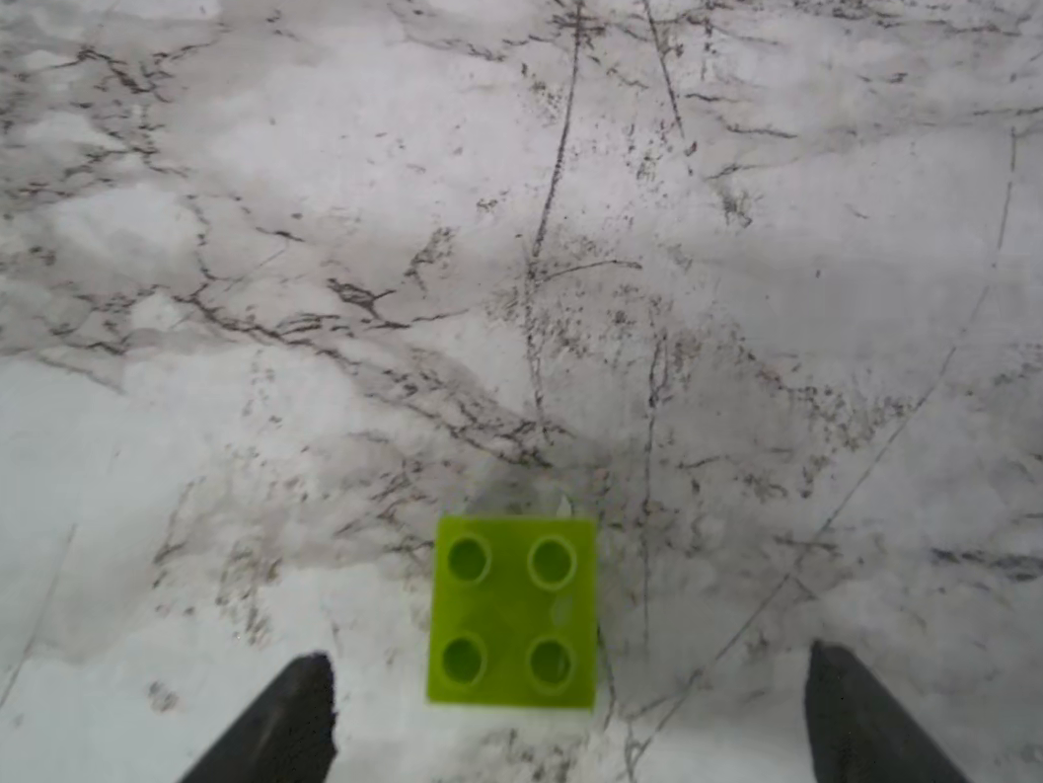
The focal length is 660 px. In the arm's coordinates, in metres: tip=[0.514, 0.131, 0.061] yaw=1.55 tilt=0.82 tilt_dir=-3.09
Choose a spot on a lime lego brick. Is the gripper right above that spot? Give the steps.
Lime lego brick: pixel (512, 589)
Spot straight below the gripper: (579, 676)
Error right in the image: about -0.013 m
Error up in the image: about 0.014 m
Image right, in the arm's axes = (cos(yaw), sin(yaw)) = (cos(1.55), sin(1.55)) = (0.021, 1.000)
Image up, in the arm's axes = (-sin(yaw), cos(yaw)) = (-1.000, 0.021)
Move = error right * image right + error up * image up = -0.013 * (0.021, 1.000) + 0.014 * (-1.000, 0.021) = (-0.014, -0.013) m
Target = tip + move = (0.514, 0.131) + (-0.014, -0.013) = (0.500, 0.118) m
Distance to move = sqrt((-0.014)^2 + (-0.013)^2) = 0.019 m
Lined up (within 0.02 m)? 0.019 < 0.02, so yes
